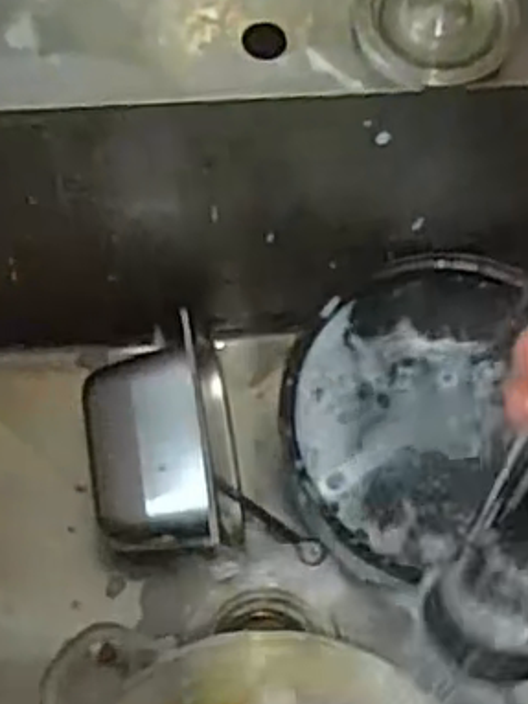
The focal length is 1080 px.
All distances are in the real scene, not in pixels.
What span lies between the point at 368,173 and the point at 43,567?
0.371 m

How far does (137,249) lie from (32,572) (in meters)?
0.256

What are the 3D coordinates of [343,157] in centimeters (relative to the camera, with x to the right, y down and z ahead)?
(5.3, -13.0, 76.6)

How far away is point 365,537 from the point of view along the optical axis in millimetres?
715

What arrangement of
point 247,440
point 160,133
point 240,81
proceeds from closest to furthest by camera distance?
1. point 240,81
2. point 160,133
3. point 247,440

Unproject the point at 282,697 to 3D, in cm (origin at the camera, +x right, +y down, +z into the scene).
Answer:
(1.4, 24.9, 75.6)

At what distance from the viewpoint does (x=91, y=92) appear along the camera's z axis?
2.040ft

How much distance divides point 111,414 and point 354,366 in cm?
17.9

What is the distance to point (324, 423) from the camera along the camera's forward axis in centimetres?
74.5

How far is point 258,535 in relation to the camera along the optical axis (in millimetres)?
817

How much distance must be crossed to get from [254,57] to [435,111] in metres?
0.184

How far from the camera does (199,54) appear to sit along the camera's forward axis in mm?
627

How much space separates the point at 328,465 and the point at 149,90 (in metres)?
0.268

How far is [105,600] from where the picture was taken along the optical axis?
0.792 m

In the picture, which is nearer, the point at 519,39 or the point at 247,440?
the point at 519,39

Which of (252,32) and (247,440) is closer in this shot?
(252,32)

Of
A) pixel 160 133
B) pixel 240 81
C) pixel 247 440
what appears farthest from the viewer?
pixel 247 440

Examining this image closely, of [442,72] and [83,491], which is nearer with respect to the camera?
[442,72]

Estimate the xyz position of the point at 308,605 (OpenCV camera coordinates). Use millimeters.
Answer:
(34, 192, 804)

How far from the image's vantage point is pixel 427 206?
30.93 inches

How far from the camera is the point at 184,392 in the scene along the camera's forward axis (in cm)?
75.6

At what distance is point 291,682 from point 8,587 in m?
0.223

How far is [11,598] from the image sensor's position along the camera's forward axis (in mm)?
783
